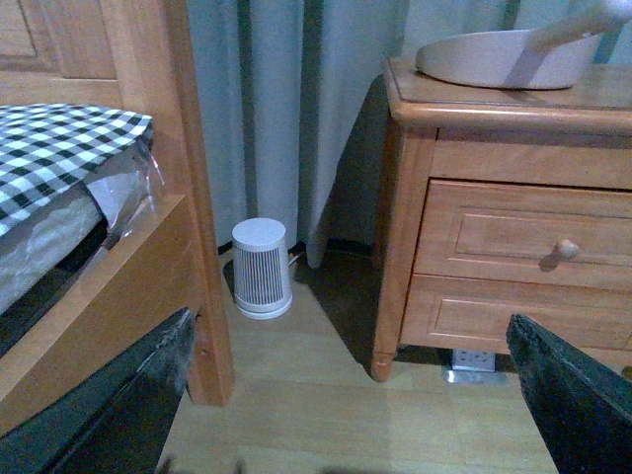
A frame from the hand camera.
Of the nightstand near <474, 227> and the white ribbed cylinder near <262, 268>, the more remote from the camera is the white ribbed cylinder.
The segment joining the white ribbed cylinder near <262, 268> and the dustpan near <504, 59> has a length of 55.7 centimeters.
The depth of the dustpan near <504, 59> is 46.0 centimeters.
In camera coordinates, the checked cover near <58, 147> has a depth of 29.4 centimeters.
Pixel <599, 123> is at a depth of 39.7 centimeters.
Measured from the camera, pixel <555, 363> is 8.3 centimeters away.
